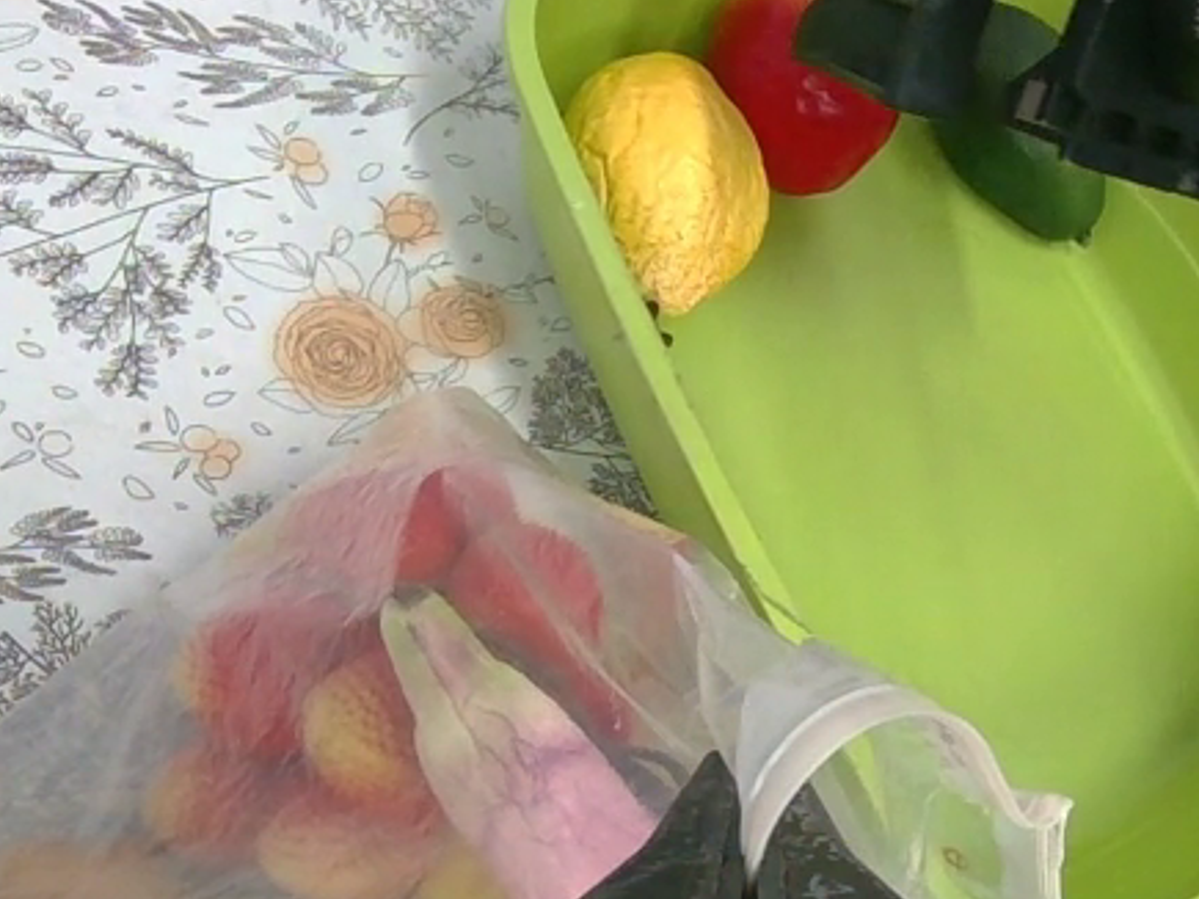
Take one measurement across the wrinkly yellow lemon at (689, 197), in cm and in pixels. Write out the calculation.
True size: about 7.1 cm
Endpoints: (620, 59), (729, 276)
Size in pixels = sqrt((729 - 620)^2 + (276 - 59)^2) = 243 px
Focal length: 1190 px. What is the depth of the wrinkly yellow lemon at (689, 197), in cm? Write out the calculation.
Distance = focal length * true size / size in pixels = 1190 * 7.1 / 243 = 34.8 cm
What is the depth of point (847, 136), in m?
0.41
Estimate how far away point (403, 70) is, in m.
0.41
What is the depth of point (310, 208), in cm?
37.7
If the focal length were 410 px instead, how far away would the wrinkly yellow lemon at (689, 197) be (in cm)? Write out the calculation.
Distance = focal length * true size / size in pixels = 410 * 7.1 / 243 = 12.0 cm
